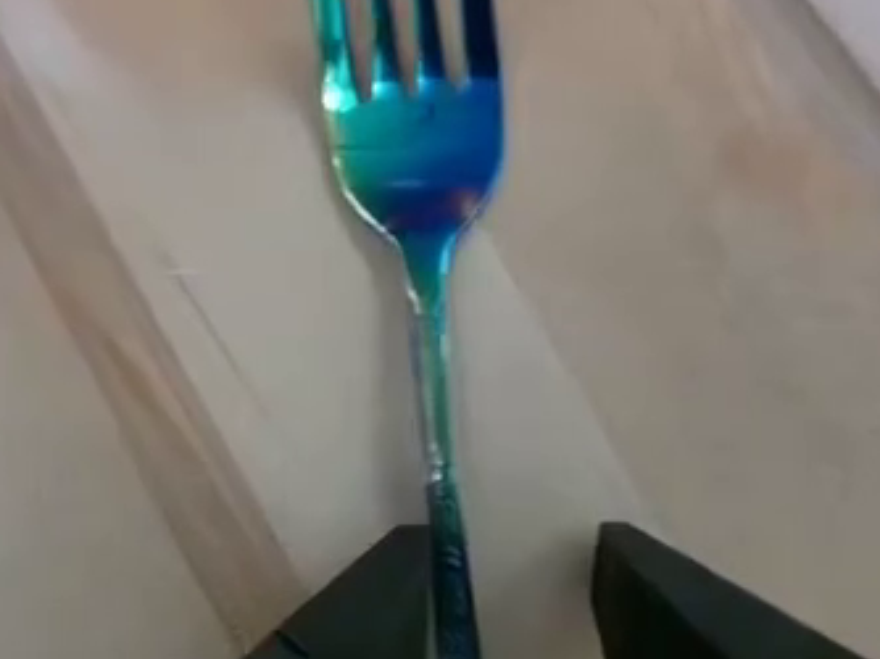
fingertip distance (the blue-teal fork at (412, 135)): 5.5 centimeters
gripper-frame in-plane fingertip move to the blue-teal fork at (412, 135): left 1.5 centimeters, then up 5.2 centimeters
